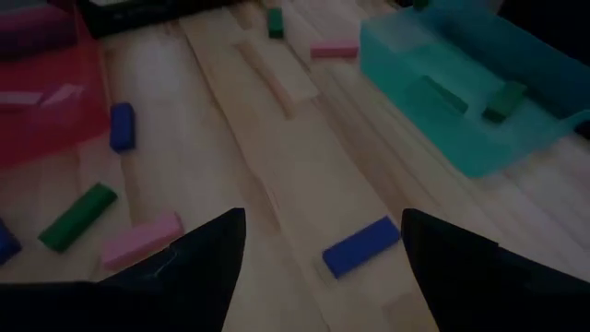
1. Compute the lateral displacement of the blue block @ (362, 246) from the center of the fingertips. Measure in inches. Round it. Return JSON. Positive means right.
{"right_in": 2}
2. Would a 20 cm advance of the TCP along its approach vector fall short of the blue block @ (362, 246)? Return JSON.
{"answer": false}
